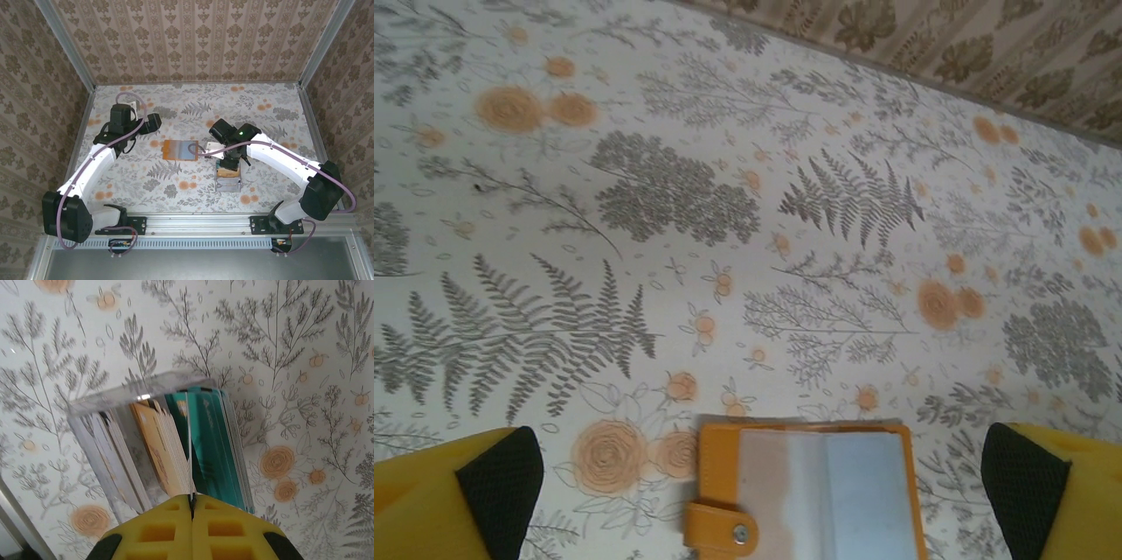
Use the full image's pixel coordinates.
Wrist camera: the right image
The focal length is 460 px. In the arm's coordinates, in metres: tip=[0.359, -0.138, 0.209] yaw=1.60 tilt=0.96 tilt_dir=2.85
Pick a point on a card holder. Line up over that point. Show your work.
Card holder: pixel (807, 490)
Going straight down, the gripper lands at: (621, 477)
Error right in the image ≈ 0.112 m
Error up in the image ≈ -0.008 m
Image right, in the arm's axes = (cos(yaw), sin(yaw)) = (cos(1.60), sin(1.60)) = (-0.029, 1.000)
Image up, in the arm's axes = (-sin(yaw), cos(yaw)) = (-1.000, -0.029)
Move = error right × image right + error up × image up = 0.112 × (-0.029, 1.000) + (-0.008) × (-1.000, -0.029) = (0.005, 0.112) m
Goal = tip + move = (0.359, -0.138) + (0.005, 0.112) = (0.364, -0.026) m
Distance to move = √(0.005² + 0.112²) = 0.112 m
Lined up already (within 0.02 m)? 0.112 ≥ 0.02, so no
